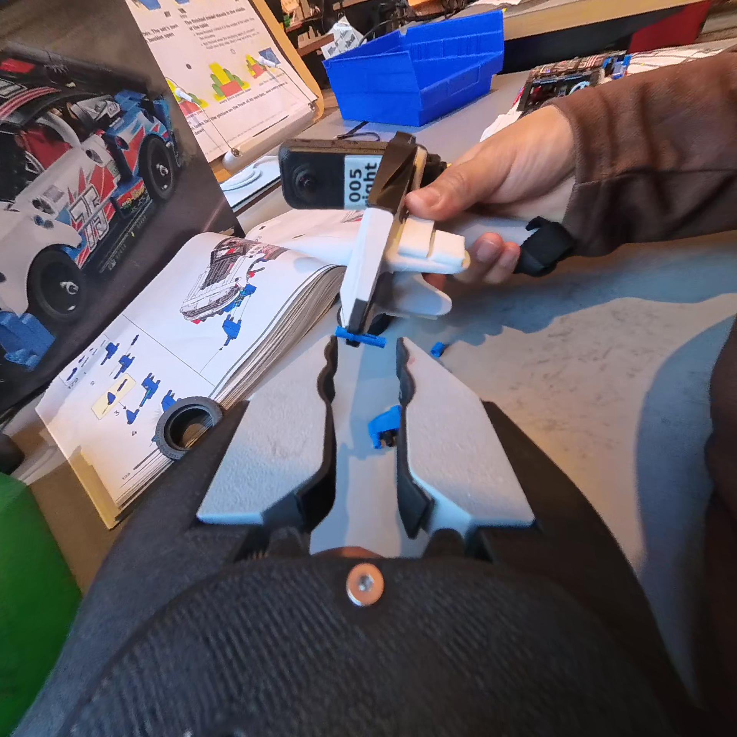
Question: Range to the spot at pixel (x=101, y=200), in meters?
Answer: 0.293 m.

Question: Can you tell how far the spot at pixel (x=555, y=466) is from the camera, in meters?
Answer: 0.074 m.

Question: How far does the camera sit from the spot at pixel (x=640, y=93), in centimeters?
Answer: 16.7 cm.

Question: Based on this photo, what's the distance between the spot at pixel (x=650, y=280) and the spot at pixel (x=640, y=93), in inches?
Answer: 4.7 in.

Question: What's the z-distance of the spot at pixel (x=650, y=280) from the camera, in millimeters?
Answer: 225 mm.

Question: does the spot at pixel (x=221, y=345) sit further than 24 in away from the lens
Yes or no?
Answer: No.

